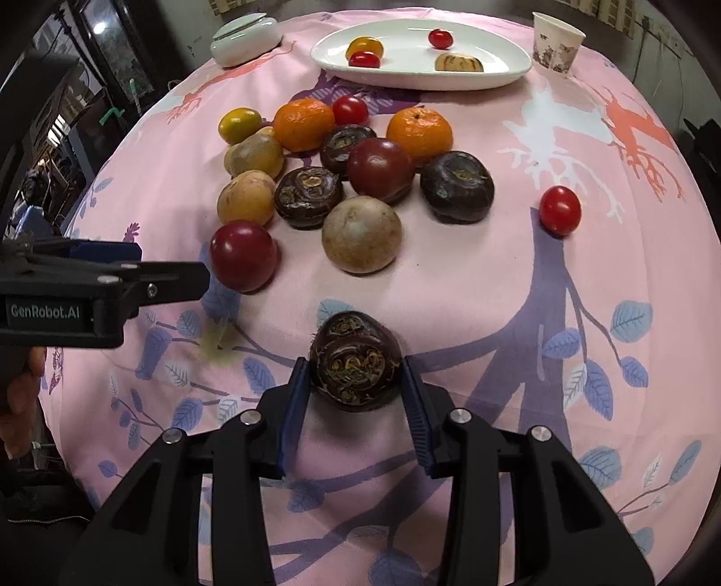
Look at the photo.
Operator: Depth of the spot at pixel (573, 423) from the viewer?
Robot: 0.099 m.
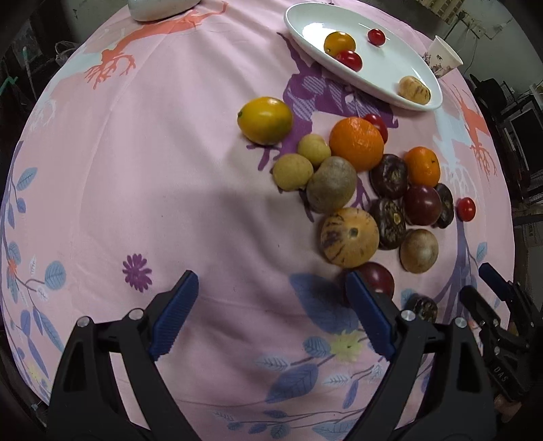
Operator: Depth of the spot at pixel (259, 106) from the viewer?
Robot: 0.136 m.
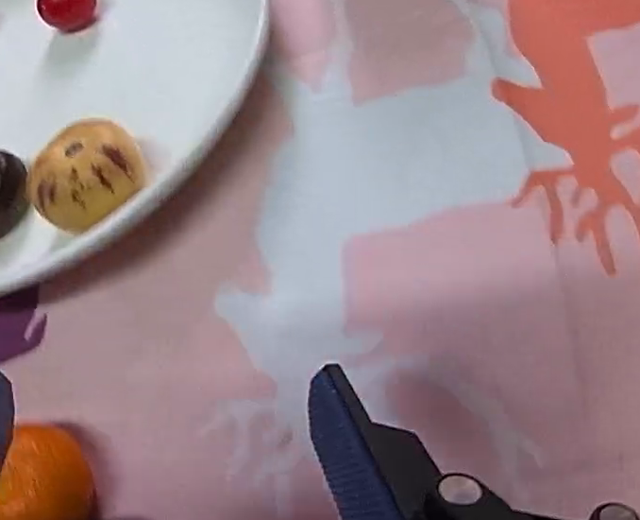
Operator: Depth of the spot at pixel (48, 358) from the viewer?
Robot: 0.206 m.
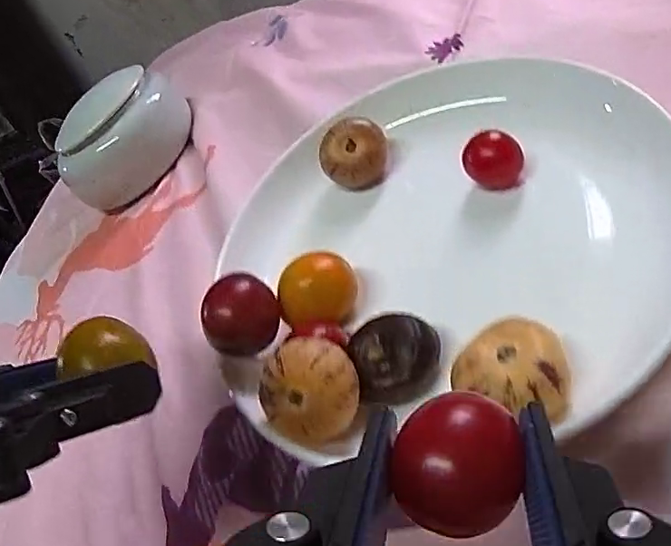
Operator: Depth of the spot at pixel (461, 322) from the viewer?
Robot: 0.255 m.
